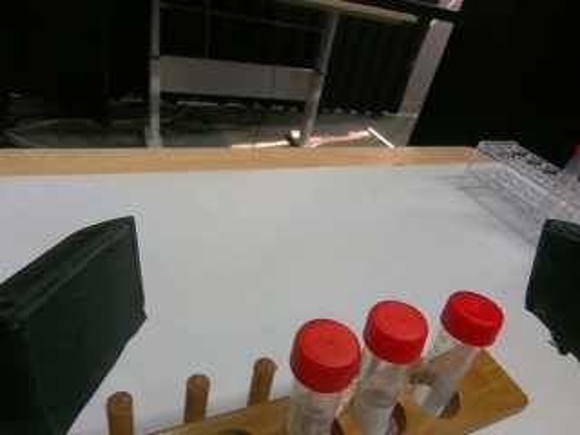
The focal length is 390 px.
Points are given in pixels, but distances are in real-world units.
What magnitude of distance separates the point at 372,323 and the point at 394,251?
0.28m

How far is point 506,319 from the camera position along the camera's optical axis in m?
0.35

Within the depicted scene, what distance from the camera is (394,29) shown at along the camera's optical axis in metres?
2.38

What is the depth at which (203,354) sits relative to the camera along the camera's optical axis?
0.26 m

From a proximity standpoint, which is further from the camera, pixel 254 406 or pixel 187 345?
pixel 187 345

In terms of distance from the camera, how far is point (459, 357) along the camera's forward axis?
0.15 metres

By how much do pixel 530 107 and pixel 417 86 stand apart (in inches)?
64.92

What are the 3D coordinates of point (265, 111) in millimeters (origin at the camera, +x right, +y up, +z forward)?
(-146, 637, 2372)

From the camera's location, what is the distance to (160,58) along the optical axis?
5.240 feet

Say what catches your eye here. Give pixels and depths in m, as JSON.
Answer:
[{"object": "wooden tube rack", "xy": [492, 386], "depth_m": 0.178}]

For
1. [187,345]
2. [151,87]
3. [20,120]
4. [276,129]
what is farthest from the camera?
[276,129]

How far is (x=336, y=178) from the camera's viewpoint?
1.656 feet

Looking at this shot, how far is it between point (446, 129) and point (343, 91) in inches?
42.13

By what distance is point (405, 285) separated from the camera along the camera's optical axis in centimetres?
35.8

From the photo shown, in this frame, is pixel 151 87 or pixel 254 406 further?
pixel 151 87

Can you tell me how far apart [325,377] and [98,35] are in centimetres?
160.4

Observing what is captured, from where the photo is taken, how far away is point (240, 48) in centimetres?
199.7

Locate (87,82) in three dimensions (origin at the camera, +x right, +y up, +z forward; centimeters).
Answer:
(-77.6, 51.9, 152.0)
